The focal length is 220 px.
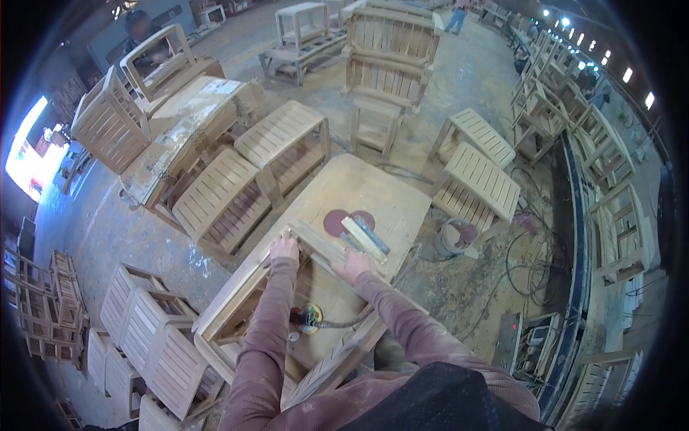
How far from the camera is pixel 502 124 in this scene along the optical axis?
6.153 feet

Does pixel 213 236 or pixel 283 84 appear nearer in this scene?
pixel 213 236

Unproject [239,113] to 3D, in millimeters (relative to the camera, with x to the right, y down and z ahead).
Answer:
(-578, -616, 1107)

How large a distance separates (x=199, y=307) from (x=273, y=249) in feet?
3.893

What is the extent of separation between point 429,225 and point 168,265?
1.928 meters

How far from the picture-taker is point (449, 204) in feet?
4.410

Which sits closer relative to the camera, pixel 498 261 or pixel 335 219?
pixel 335 219

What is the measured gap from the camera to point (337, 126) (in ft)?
5.705

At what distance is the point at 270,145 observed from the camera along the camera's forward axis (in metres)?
1.111

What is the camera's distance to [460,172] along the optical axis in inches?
40.38

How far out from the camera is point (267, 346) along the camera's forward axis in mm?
323

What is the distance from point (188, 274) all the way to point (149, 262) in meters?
0.478

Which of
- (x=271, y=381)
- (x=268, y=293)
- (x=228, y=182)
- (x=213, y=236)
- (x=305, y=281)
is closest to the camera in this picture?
(x=271, y=381)

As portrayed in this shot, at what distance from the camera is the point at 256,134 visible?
1.145 metres

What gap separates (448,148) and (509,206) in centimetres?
70.4

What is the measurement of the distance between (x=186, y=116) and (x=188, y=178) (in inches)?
31.72

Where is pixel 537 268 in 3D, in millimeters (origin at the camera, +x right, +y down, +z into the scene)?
(1633, 417, 1208)

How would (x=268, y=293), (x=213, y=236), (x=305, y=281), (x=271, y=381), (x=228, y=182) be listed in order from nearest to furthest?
(x=271, y=381) < (x=268, y=293) < (x=305, y=281) < (x=228, y=182) < (x=213, y=236)

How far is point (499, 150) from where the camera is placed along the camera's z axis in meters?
1.117

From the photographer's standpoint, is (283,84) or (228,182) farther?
(283,84)

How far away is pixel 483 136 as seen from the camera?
1151mm

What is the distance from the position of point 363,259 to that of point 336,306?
0.360 metres

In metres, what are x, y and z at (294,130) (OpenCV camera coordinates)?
(-0.239, -0.489, 1.153)
